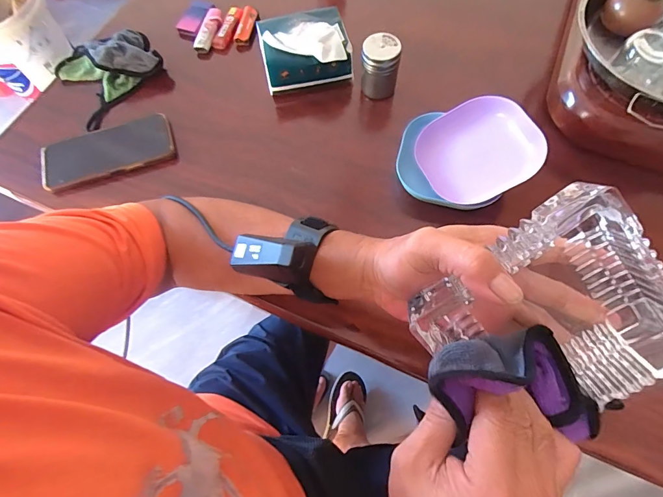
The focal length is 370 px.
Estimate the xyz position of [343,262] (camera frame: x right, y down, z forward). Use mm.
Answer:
(10, 12, 312)

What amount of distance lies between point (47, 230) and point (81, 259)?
3.2cm

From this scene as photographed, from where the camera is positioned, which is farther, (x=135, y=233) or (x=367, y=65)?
(x=367, y=65)

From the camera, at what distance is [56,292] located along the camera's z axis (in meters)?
0.255

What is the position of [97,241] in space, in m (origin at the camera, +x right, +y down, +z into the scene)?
(-0.186, -0.006, 0.298)

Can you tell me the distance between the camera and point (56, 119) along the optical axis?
53.2cm

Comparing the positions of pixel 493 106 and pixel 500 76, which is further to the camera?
pixel 500 76

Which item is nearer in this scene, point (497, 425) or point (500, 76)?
point (497, 425)

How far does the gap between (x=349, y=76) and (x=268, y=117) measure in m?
0.129

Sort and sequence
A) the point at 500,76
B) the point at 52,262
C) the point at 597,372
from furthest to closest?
the point at 500,76 → the point at 597,372 → the point at 52,262

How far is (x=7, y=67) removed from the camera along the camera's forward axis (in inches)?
48.98

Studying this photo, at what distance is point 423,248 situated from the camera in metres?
0.239

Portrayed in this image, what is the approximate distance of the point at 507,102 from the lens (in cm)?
44.7

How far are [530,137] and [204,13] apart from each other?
0.529 meters

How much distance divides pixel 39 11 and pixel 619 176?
1.637 m

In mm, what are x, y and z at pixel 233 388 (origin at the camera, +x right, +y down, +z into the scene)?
(-146, 210, 560)

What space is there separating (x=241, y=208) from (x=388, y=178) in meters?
0.215

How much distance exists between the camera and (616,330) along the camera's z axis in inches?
11.15

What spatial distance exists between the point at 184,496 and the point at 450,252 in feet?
0.858

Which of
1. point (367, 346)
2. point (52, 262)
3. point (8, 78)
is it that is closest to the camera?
point (52, 262)

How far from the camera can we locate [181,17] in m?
0.604

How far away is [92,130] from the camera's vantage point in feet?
1.689

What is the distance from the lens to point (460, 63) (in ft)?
1.915
